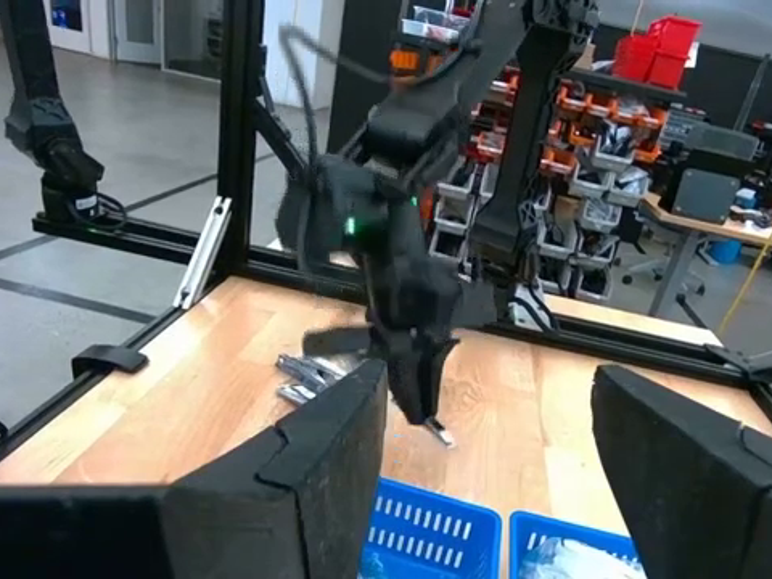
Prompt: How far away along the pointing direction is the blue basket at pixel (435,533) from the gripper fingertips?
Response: Around 0.18m

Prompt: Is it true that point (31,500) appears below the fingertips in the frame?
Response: Yes

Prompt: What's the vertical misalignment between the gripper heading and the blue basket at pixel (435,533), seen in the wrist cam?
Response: Down: 0.22m

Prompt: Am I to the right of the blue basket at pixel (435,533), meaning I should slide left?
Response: Yes

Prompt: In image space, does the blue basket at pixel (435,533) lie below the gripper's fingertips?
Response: Yes

